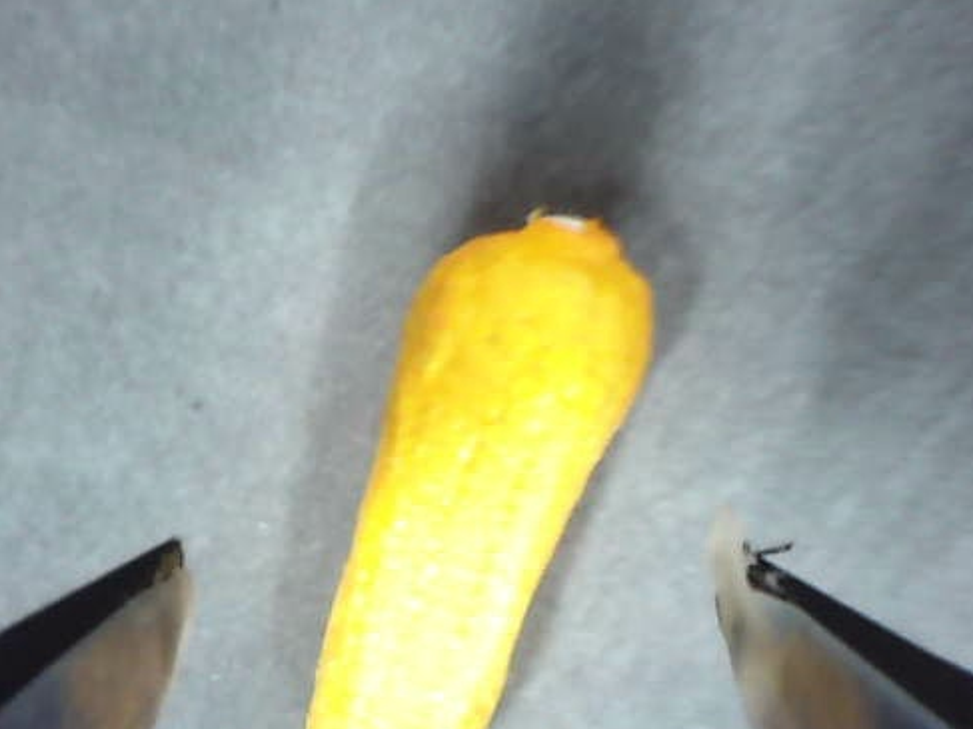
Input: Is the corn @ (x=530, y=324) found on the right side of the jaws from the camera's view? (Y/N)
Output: Y.
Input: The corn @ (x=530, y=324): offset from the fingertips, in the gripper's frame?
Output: 1.2 cm right; 3.0 cm up; 2.3 cm forward.
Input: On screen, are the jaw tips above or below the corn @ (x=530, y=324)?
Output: Below.
